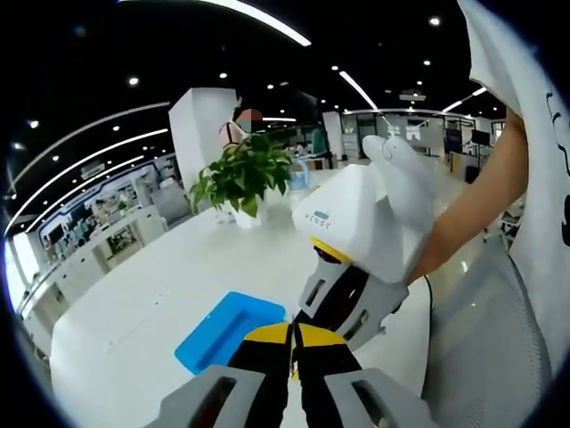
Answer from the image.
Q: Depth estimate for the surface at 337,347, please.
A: 78mm
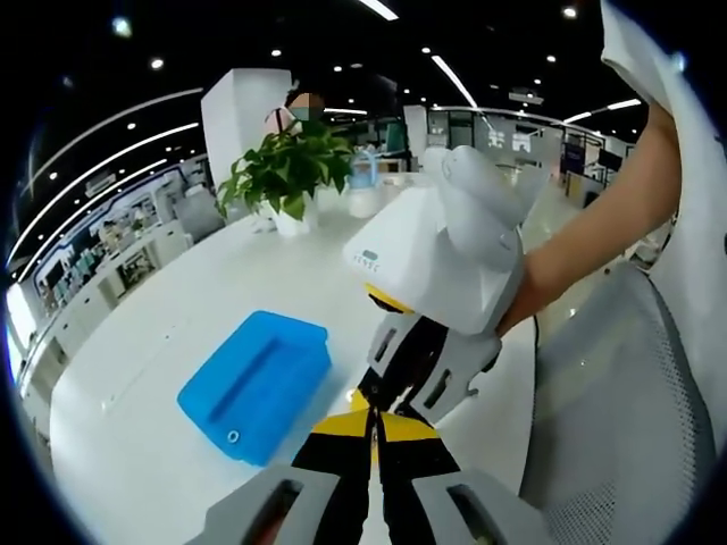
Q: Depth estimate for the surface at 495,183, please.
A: 71mm
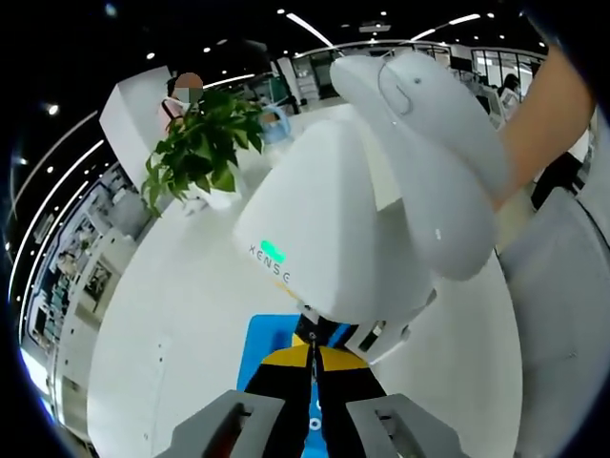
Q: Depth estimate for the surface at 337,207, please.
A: 41mm
